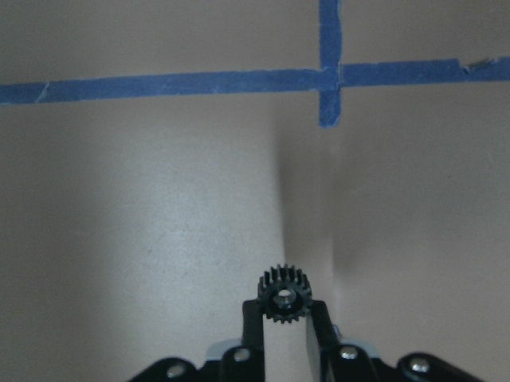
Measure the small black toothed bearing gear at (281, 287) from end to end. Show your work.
Actual size ≈ 2.3 cm
Edges: (274, 268), (293, 319)
Apparent size = √((293 - 274)² + (319 - 268)²) = 54 px
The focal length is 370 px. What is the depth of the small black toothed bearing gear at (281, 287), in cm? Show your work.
Distance = focal length · actual size / apparent size = 370 · 2.3 / 54 = 15.8 cm
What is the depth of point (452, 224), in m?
0.17
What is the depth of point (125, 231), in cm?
19.3
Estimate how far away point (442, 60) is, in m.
0.16
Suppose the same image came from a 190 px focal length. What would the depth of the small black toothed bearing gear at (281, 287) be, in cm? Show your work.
Distance = focal length · actual size / apparent size = 190 · 2.3 / 54 = 8.1 cm
